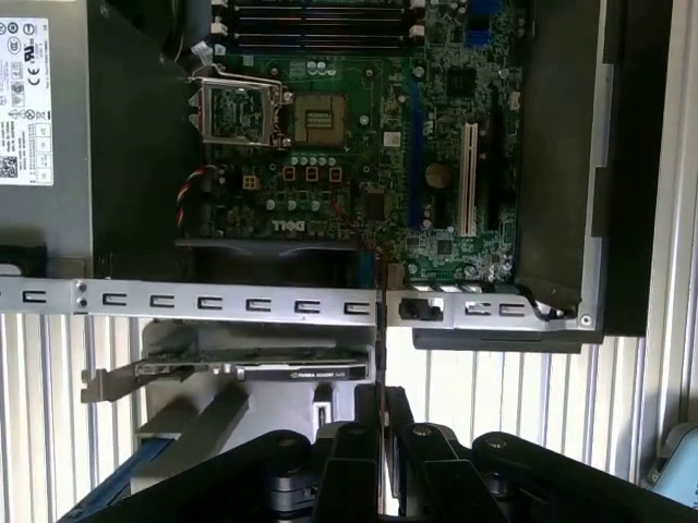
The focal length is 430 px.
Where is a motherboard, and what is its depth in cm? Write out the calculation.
Position in the image: (360, 122)
Opposite edges: (198, 128), (520, 144)
Span in pixels = √((520 − 198)² + (144 − 128)²) = 322 px
Physical span ≈ 24.7 cm
Depth = focal length × physical span / span in pixels = 430 × 24.7 / 322 = 33.0 cm
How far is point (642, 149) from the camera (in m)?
0.186
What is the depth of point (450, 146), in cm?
33.9
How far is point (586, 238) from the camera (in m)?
0.193
